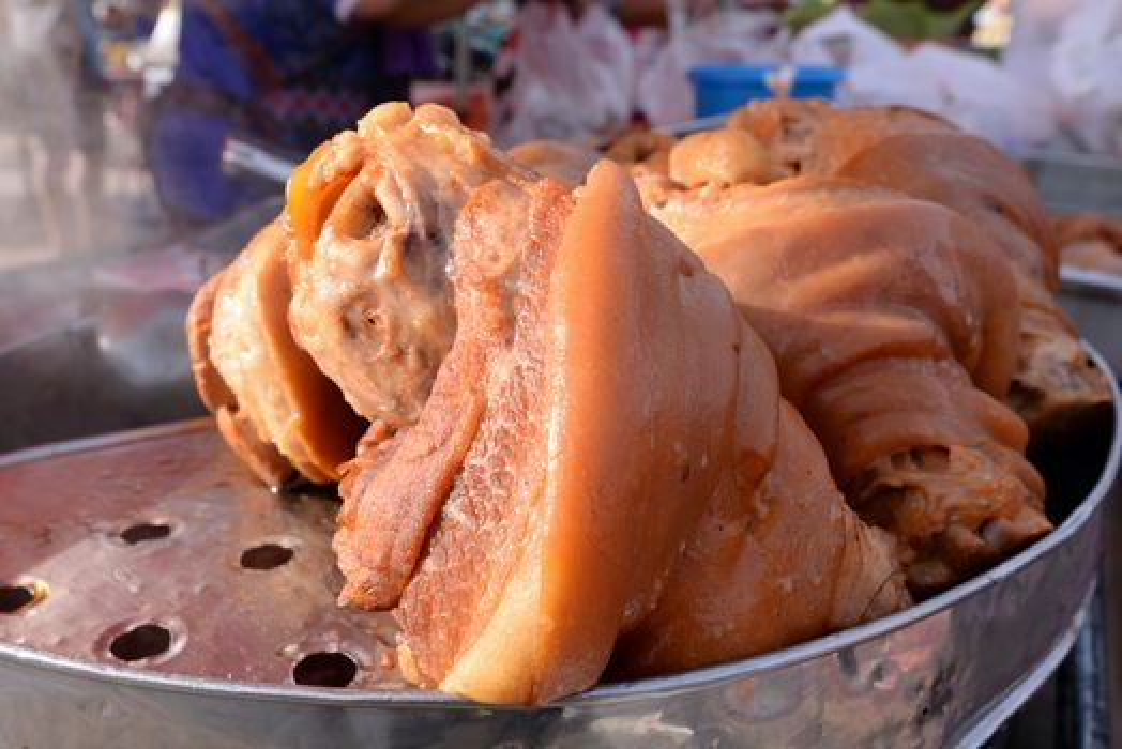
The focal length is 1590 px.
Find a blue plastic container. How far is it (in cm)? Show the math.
Position in the image: (754, 86)
Edge pixels: (694, 90), (844, 78)
Size in pixels = sqrt((844 - 694)^2 + (90 - 78)^2) = 150 px
True size ≈ 18.0 cm
Depth = focal length * true size / size in pixels = 1590 * 18.0 / 150 = 190.8 cm
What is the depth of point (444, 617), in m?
0.952
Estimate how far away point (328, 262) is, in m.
0.995
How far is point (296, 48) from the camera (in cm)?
172.7
